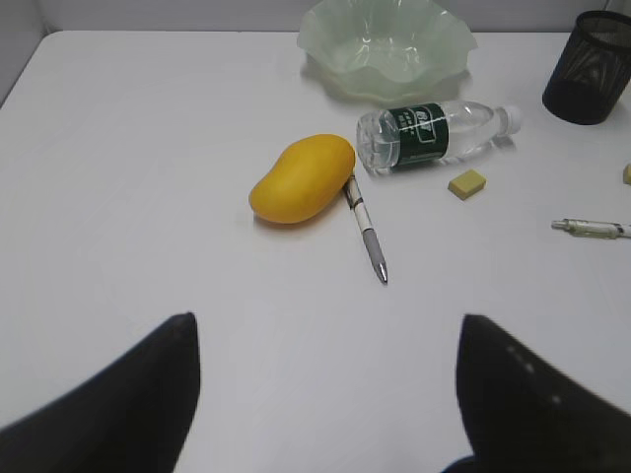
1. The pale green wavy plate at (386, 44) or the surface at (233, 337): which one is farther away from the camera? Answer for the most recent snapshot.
The pale green wavy plate at (386, 44).
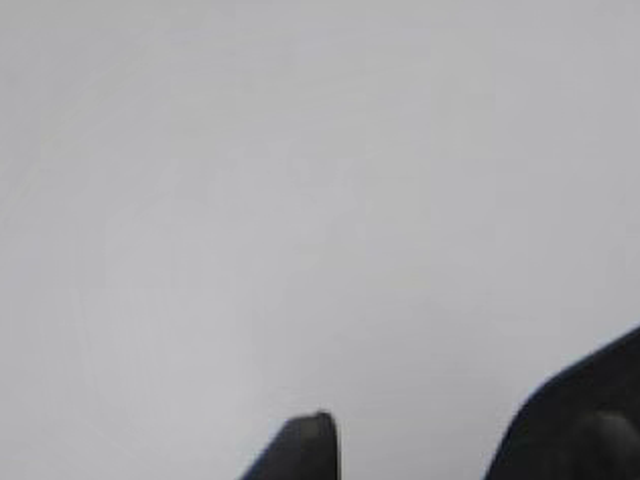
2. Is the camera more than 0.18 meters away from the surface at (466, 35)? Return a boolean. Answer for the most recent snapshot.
True
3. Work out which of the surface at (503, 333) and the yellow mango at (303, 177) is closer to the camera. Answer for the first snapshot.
The surface at (503, 333).
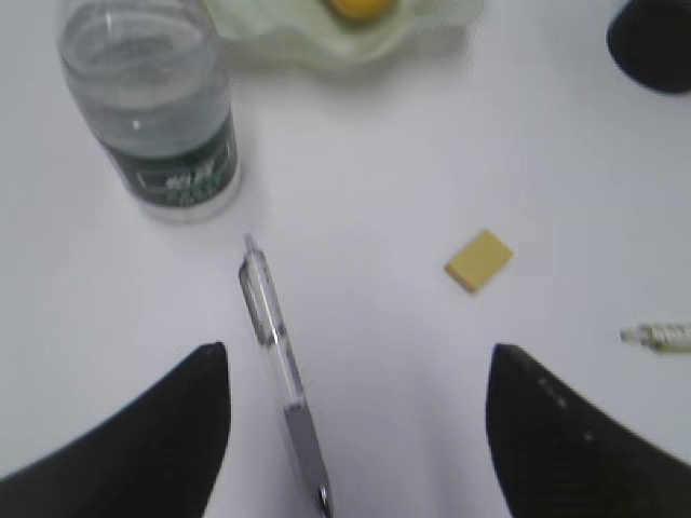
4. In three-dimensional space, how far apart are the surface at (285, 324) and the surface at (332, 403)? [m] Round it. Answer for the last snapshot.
0.04 meters.
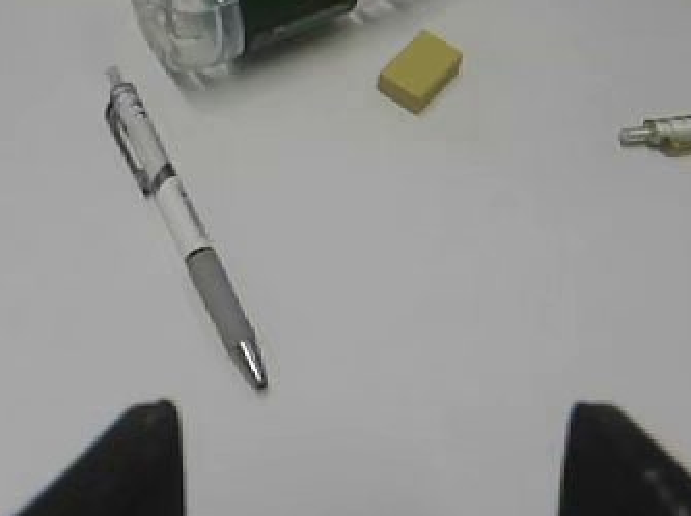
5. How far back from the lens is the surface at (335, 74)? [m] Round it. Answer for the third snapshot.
0.33 meters.
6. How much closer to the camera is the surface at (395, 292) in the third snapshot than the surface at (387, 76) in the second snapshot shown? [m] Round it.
0.08 meters.
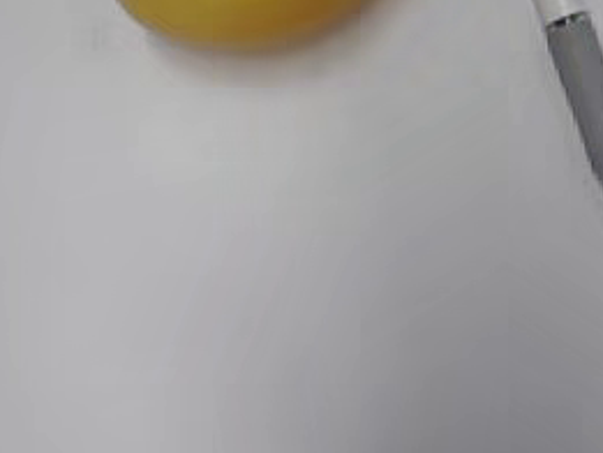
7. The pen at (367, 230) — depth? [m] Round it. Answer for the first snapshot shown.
0.45 meters.
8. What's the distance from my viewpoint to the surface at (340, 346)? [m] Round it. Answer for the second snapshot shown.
0.33 meters.
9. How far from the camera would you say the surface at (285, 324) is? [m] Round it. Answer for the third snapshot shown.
0.27 meters.
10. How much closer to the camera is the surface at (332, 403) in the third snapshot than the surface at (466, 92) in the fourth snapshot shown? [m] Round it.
0.16 meters.
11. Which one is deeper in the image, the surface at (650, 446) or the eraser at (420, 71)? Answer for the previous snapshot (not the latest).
The eraser at (420, 71).
